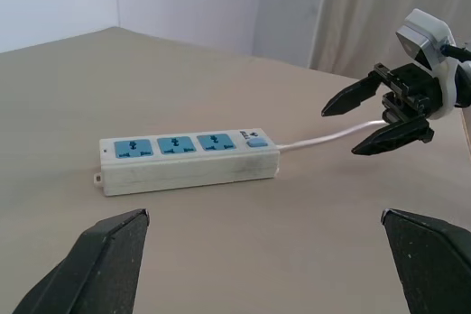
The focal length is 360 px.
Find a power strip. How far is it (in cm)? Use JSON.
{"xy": [152, 162], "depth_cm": 33.9}
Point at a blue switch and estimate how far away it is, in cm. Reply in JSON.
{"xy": [260, 142], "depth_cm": 38.0}
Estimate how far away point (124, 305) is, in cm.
8.2
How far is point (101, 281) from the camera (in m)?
0.068
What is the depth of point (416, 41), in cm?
33.5
